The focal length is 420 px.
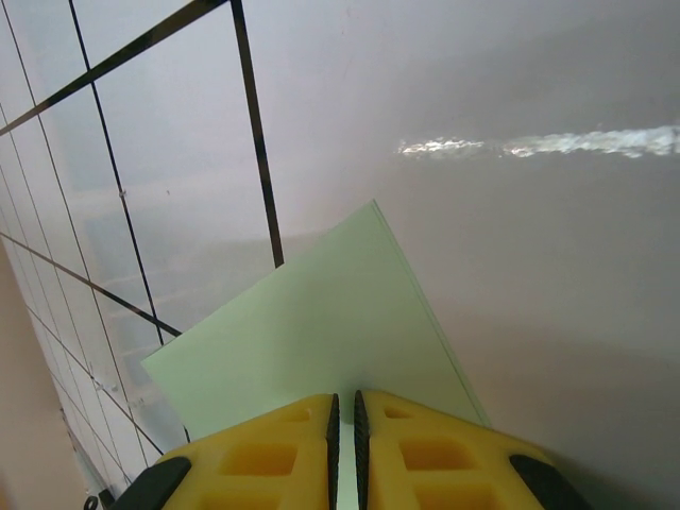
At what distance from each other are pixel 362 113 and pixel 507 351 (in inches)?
1.78

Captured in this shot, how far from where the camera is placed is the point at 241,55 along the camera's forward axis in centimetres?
8.9

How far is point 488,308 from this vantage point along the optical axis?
0.213ft

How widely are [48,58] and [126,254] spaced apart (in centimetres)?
9.2

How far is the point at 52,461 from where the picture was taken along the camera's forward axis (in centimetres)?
65.8

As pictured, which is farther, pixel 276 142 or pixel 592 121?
pixel 276 142

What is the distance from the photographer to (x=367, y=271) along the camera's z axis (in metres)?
0.080

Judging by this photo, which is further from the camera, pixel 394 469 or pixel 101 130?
pixel 101 130

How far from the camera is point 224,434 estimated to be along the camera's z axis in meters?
0.071

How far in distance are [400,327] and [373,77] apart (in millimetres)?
44

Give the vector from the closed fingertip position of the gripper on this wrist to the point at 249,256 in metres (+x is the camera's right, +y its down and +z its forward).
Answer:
(-0.026, -0.035, 0.017)

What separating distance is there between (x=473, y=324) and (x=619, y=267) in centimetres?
2.3

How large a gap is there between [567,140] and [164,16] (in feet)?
0.337

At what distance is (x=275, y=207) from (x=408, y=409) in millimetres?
52

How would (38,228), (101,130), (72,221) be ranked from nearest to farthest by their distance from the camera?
1. (101,130)
2. (72,221)
3. (38,228)

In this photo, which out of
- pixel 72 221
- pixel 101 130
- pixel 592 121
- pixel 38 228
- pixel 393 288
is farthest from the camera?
pixel 38 228

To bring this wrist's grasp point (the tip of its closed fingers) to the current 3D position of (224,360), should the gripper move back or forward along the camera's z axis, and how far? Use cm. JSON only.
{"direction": "forward", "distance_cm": 3.3}

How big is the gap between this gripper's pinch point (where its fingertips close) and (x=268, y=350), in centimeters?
2.9

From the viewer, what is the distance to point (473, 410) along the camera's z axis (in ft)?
0.239

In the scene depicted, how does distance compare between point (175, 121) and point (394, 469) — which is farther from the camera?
point (175, 121)

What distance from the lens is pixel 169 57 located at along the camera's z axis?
110 millimetres

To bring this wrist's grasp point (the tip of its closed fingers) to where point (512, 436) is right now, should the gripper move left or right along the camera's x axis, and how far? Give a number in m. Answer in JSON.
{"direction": "right", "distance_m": 0.026}

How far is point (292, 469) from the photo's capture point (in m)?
0.062

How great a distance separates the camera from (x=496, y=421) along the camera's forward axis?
7.0 centimetres

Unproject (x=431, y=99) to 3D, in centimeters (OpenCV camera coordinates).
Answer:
(1.4, -2.3, 6.1)

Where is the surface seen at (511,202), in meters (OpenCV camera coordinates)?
(0.024, -0.008, 0.057)

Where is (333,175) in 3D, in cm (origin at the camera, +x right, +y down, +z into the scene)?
(-0.1, -1.6, 8.0)
